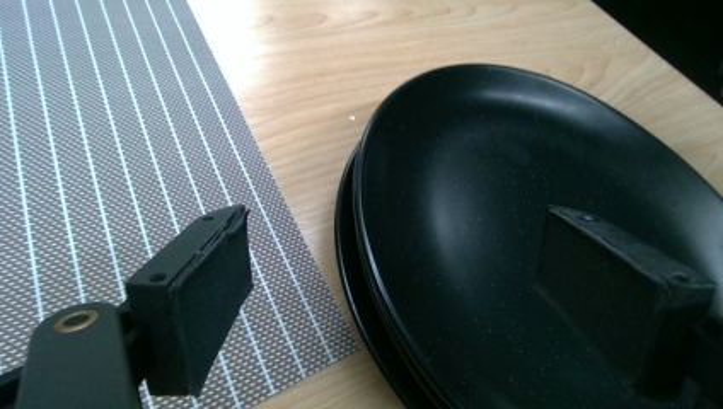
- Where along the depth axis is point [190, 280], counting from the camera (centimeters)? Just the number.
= 6.8
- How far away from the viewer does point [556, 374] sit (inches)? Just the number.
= 6.0
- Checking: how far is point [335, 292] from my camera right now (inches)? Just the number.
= 6.6
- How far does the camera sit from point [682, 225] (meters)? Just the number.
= 0.204
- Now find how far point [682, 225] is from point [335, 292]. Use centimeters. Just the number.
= 19.6
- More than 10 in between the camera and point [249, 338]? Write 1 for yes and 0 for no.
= 0
